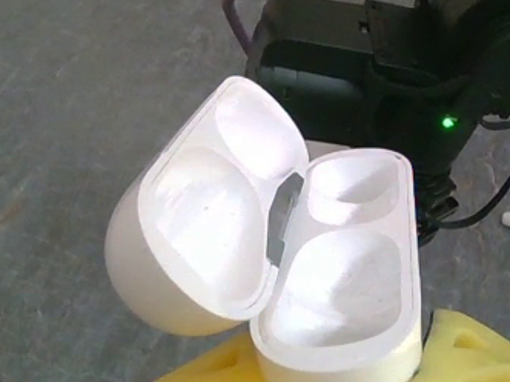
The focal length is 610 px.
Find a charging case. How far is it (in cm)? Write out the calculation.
Pixel: (234, 201)
Edges: (170, 142), (414, 371)
Apparent size = √((414 - 170)² + (371 - 142)²) = 335 px
Real size ≈ 4.5 cm
Distance from the camera = focal length · real size / apparent size = 610 · 4.5 / 335 = 8.2 cm
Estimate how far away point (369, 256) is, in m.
0.084
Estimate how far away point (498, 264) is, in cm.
47.9
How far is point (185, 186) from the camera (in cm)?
8.0
